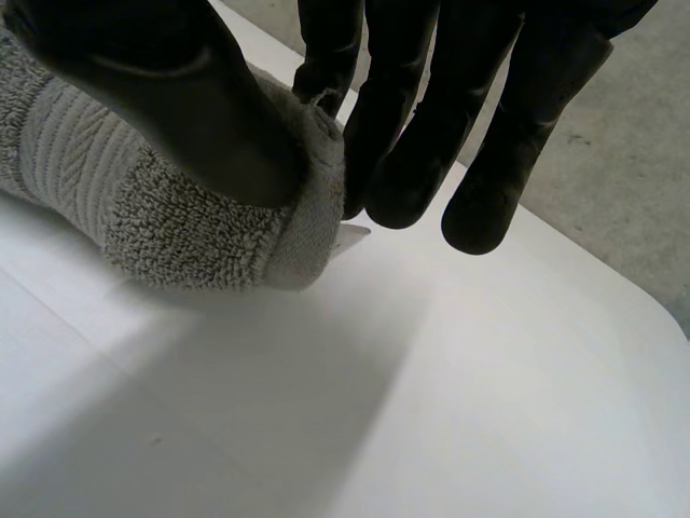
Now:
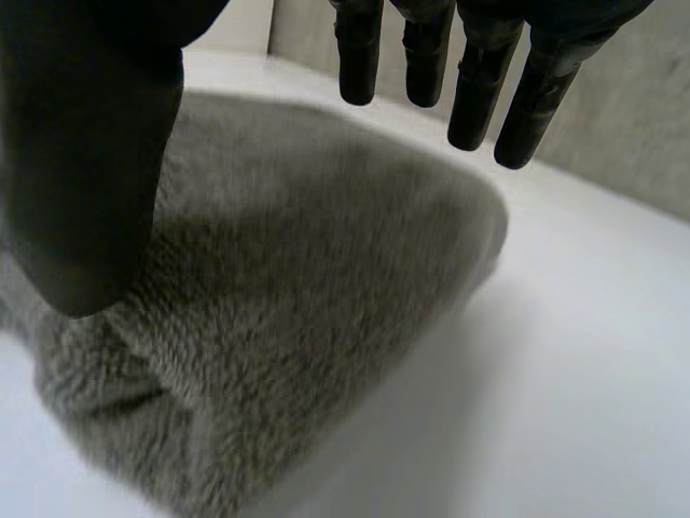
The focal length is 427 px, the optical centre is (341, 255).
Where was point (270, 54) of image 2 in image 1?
out of view
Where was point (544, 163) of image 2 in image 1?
[298, 52]
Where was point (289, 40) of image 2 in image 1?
out of view
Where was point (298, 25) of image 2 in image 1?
out of view
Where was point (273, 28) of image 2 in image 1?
out of view
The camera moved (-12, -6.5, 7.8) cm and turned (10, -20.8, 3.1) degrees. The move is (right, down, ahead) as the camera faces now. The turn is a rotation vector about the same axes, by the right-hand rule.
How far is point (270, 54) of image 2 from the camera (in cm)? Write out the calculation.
Match in image 1: out of view, so can't triangulate
Depth by eye ≈ 86.5 cm
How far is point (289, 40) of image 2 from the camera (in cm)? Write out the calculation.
Match in image 1: out of view, so can't triangulate
Depth by eye ≈ 83.3 cm
